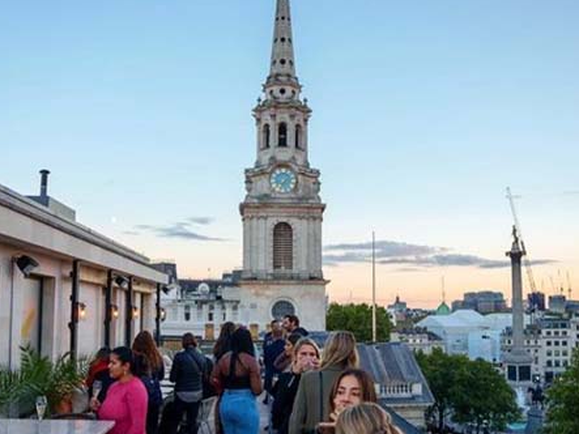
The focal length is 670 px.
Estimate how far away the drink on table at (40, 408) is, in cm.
680.5
